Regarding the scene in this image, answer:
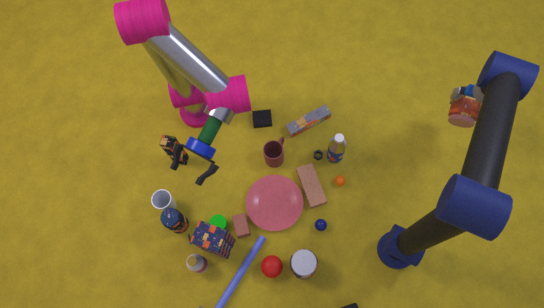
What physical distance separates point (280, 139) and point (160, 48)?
579 millimetres

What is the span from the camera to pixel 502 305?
51.11 inches

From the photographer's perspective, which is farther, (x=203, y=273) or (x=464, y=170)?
(x=203, y=273)

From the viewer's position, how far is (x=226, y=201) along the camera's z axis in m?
1.465

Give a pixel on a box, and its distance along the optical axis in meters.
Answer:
(213,239), 1.229 meters

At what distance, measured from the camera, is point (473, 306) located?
130.1cm

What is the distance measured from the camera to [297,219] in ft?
4.689

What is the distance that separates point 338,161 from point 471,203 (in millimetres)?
747

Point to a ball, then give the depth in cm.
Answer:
(321, 224), 137.5 cm

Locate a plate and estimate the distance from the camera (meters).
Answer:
(274, 203), 1.450 meters

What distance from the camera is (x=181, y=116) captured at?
1.555 metres

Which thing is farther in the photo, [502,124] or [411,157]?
[411,157]

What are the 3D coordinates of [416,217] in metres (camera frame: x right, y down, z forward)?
(0.495, 0.217, 1.409)

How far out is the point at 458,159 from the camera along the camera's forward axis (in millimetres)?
1473

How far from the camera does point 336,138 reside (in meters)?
1.334

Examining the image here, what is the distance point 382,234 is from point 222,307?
0.583 m

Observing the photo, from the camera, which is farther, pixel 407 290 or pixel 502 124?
pixel 407 290

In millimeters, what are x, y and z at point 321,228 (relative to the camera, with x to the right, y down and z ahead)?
(167, 251, 1377)

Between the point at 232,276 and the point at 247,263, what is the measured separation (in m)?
0.071

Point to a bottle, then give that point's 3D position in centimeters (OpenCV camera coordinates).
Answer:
(197, 263), at (-23.5, 34.4, 129.0)

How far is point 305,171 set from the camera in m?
1.455
